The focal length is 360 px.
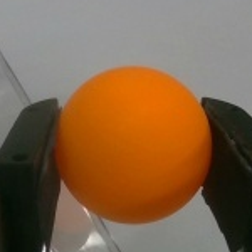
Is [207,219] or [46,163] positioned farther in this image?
[207,219]

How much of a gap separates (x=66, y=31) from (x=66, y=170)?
24.3cm

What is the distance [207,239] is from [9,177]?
7.60 inches

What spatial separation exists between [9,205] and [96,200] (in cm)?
1.8

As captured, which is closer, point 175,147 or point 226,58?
point 175,147

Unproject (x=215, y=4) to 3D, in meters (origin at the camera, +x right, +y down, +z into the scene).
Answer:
(0.095, -0.131, 0.391)

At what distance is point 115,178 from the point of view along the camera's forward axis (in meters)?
0.072

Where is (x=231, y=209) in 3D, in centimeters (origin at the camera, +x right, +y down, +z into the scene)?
(2.2, 1.7, 8.0)

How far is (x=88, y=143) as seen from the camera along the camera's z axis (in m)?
0.073

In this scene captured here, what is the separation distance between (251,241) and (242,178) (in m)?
0.013

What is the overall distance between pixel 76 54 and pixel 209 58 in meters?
0.124

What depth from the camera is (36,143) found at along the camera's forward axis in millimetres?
76

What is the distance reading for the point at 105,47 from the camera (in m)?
0.307

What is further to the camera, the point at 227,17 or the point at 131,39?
the point at 227,17

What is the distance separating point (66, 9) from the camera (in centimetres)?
32.1

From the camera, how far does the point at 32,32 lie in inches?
11.55

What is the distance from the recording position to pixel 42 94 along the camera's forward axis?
26.1cm

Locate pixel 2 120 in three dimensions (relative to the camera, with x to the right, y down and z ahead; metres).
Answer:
(-0.084, -0.004, 0.240)

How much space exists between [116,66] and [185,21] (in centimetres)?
10.5

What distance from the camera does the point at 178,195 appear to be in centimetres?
7.7

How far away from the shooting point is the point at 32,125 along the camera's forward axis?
0.085 meters

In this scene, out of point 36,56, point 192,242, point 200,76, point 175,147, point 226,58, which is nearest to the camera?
point 175,147

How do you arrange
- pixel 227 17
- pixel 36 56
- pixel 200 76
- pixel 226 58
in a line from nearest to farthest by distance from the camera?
pixel 36 56 → pixel 200 76 → pixel 226 58 → pixel 227 17
